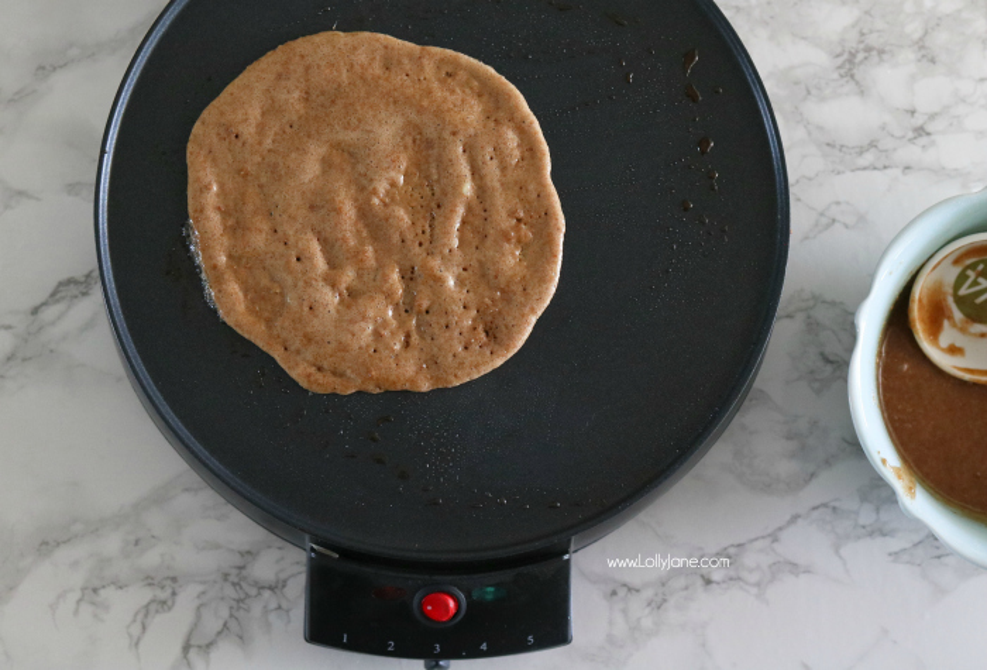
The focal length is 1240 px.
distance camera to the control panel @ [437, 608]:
53.8 cm
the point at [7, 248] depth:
62.5 cm
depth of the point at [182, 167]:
57.0 cm
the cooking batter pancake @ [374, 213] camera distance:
56.8 cm
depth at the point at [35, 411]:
61.6 cm
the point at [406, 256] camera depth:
56.6 cm
